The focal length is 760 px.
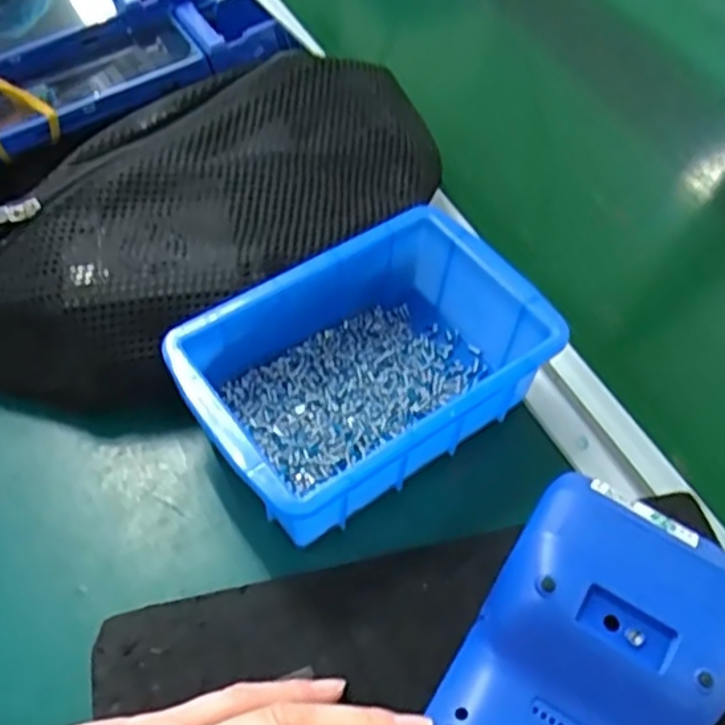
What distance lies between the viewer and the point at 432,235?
1.207ft

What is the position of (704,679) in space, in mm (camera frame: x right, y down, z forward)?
(105, 97, 235)

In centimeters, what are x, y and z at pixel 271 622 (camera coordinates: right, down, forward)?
(-3.5, 9.8, 28.9)

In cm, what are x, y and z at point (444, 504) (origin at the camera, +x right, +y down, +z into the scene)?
(3.6, 6.3, 33.7)

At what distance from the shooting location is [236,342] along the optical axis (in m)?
0.333

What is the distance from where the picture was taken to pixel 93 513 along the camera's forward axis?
0.323 meters

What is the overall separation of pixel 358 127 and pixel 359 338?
11.3cm

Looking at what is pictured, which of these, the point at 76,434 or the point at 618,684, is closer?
the point at 618,684

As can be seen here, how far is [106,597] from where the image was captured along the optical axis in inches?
11.85

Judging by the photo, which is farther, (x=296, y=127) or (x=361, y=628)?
(x=296, y=127)

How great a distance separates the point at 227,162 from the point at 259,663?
0.227 metres

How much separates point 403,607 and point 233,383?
4.96 inches

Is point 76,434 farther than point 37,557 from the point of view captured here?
Yes

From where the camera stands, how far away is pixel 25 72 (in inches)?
18.19

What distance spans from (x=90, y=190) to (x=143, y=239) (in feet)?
0.118

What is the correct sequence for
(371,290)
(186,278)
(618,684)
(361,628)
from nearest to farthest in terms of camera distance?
(618,684), (361,628), (186,278), (371,290)

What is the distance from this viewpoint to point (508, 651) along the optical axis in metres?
0.259

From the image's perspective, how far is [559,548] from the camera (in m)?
0.258

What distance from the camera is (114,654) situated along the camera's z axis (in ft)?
0.916

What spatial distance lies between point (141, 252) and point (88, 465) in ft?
0.313

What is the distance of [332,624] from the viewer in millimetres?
289

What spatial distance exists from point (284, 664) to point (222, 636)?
26 millimetres

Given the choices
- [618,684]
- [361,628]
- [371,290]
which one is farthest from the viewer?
[371,290]
